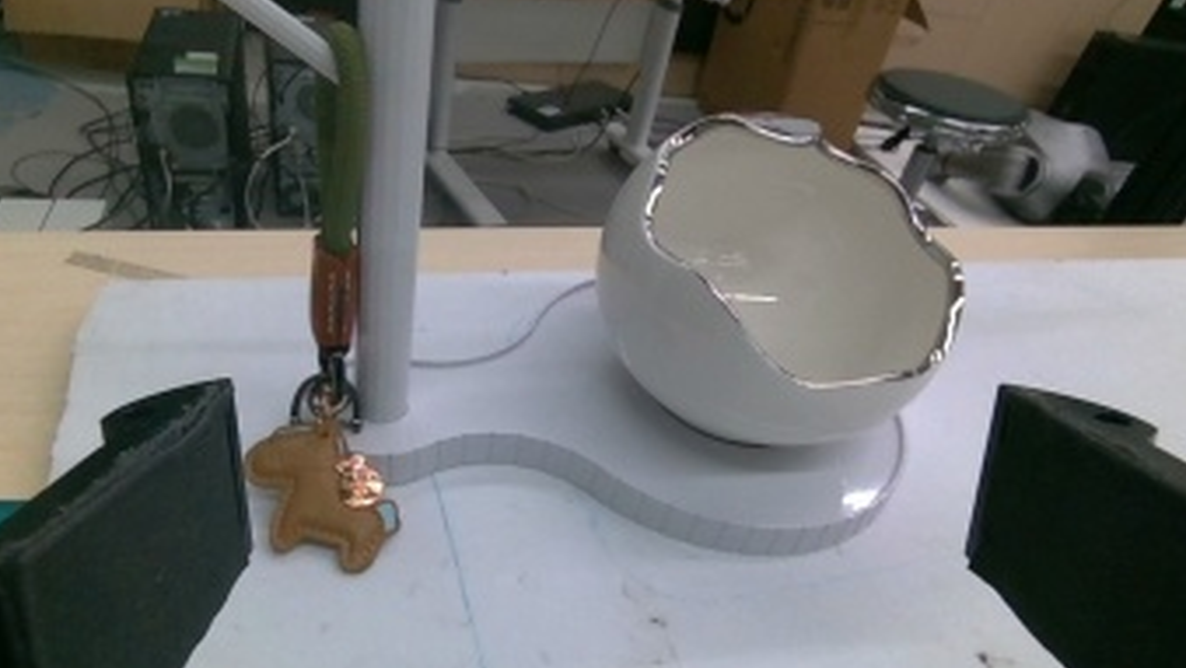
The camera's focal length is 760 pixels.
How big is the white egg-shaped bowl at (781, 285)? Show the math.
Physical span ~ 12.7 cm
Opposite edges: (612, 205), (931, 374)
Apparent span = sqrt((931 - 612)**2 + (374 - 205)**2) = 361 px
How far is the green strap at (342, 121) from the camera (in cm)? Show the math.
Physical span ~ 6.6 cm
Opposite edges: (342, 26), (342, 253)
Apparent span = 253 - 26 = 227 px
Distance from the camera = focal length * physical span / apparent span = 760 * 6.6 / 227 = 22.1 cm
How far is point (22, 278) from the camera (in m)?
0.374
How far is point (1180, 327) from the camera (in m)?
0.474
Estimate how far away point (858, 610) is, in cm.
26.6
